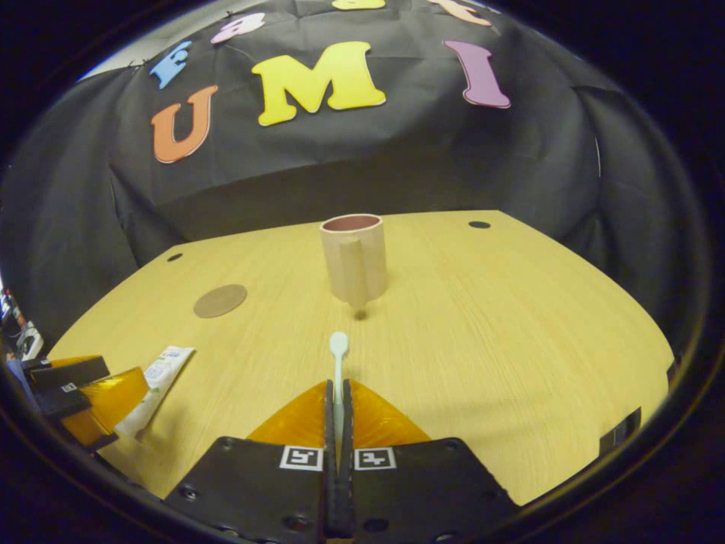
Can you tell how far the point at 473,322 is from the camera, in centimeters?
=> about 24.0 centimeters
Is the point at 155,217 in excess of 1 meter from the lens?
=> nope
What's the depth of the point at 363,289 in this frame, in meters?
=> about 0.252 meters
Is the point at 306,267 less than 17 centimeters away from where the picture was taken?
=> nope
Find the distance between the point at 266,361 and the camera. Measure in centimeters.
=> about 21.1 centimeters
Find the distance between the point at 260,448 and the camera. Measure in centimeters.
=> about 6.0 centimeters
